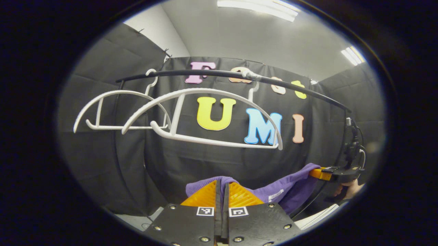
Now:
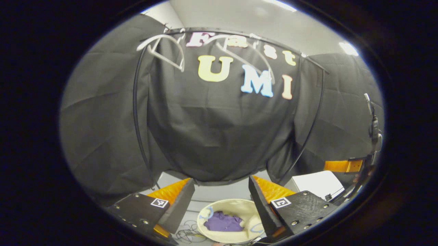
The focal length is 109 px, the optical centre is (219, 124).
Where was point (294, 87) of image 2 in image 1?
[306, 127]
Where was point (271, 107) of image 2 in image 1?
[280, 155]
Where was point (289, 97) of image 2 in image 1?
[301, 140]
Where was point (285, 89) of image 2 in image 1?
[296, 132]
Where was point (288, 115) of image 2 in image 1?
[299, 159]
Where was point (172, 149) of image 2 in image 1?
[168, 194]
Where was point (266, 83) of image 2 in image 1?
[274, 129]
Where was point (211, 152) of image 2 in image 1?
hidden
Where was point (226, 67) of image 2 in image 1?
[227, 111]
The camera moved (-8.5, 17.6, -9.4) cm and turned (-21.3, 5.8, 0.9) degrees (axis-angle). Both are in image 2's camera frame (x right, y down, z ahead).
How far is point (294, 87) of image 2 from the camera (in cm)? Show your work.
Match in image 1: (306, 127)
Lens distortion: too large to triangulate
Depth by eye ≈ 100.1 cm
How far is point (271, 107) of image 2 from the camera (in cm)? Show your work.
Match in image 1: (280, 155)
Lens distortion: too large to triangulate
Depth by eye ≈ 100.8 cm
